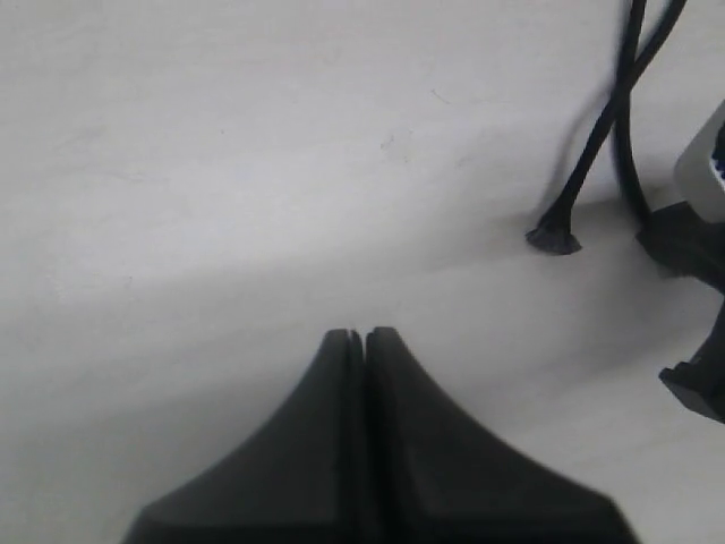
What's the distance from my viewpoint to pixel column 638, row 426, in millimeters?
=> The depth of pixel column 638, row 426 is 298mm.
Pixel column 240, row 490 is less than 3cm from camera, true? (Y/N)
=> N
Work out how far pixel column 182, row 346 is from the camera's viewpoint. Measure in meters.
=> Measured from the camera, pixel column 182, row 346 is 0.255m away.
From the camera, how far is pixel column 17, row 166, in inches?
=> The camera is separated from pixel column 17, row 166 by 9.6in.
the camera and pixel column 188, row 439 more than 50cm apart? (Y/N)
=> N
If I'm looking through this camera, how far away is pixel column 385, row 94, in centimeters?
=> The estimated depth of pixel column 385, row 94 from the camera is 27.7cm.
